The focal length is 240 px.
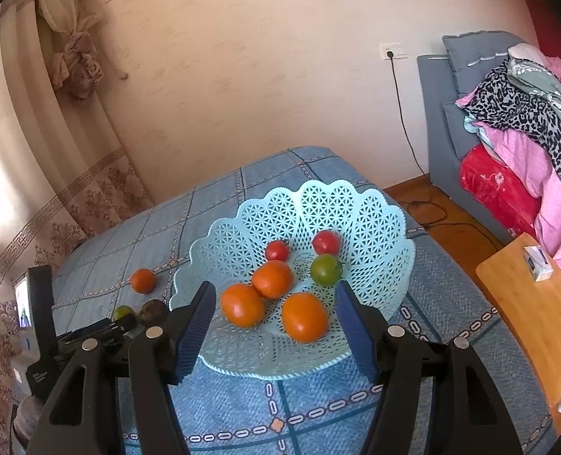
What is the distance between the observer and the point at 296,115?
1.08 meters

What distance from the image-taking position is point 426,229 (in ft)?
3.74

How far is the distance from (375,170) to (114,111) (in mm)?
1516

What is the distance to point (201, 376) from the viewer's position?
181 mm

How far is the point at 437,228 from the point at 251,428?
1.35 meters

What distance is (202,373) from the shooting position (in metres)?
0.18

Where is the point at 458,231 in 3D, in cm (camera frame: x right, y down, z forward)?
(99.0, 2.4, 103.6)

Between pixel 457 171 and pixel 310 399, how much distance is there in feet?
4.78

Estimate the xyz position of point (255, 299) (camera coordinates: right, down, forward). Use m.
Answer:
(-0.021, 0.062, 0.196)

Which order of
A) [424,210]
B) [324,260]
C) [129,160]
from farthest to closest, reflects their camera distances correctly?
1. [424,210]
2. [129,160]
3. [324,260]

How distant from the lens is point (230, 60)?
882 millimetres

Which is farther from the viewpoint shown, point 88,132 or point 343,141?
point 343,141

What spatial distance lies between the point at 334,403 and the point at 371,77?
53.13 inches

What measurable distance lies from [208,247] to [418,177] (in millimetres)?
1581

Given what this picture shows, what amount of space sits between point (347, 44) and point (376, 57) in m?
0.18

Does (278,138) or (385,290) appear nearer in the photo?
(385,290)

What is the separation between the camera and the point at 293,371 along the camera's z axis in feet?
0.38

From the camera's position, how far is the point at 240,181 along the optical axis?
0.48 m

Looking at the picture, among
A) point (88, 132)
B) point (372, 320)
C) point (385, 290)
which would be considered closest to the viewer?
point (372, 320)

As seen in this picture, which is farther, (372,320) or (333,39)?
(333,39)

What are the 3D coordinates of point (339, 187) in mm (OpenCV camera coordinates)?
(64, -43, 248)

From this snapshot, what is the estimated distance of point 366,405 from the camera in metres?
0.12

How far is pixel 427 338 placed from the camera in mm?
143
